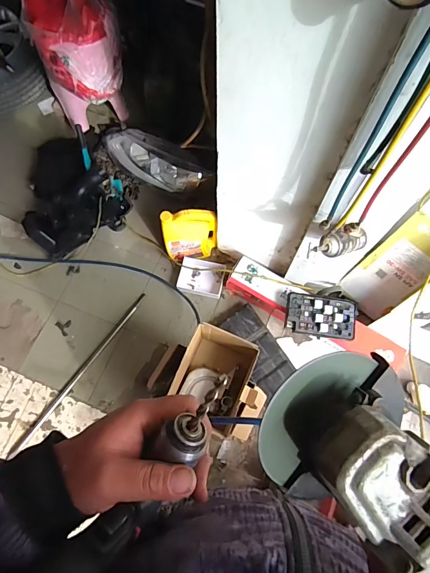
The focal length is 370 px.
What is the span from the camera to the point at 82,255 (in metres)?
1.583

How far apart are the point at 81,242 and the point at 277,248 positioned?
784mm

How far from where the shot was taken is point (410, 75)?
54.1 centimetres

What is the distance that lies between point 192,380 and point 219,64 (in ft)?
2.819

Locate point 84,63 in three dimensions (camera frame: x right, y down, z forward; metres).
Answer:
(-0.484, -0.825, 1.366)

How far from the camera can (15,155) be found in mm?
1696

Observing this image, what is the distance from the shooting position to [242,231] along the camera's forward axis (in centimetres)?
133.4

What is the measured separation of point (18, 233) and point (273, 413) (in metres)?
1.648

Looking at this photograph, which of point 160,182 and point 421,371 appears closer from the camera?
point 421,371

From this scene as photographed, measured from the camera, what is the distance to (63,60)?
134.6cm

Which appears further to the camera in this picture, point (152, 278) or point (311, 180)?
point (152, 278)

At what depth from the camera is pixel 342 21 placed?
563mm

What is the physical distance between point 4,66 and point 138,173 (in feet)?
2.424

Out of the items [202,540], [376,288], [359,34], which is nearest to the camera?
[202,540]

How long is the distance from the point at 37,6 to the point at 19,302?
107.8 cm

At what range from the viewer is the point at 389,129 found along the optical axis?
614 millimetres

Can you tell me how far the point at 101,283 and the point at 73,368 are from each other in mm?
350

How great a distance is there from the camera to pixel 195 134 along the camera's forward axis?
1008 millimetres

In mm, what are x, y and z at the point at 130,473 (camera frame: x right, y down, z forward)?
(-64, 142, 280)

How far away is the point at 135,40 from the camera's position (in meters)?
1.739

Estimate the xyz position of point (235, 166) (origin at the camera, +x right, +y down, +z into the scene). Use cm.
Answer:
(5.7, -32.4, 99.8)

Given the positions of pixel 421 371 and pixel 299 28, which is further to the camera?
pixel 421 371

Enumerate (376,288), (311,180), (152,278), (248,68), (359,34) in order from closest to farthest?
1. (359,34)
2. (248,68)
3. (311,180)
4. (376,288)
5. (152,278)
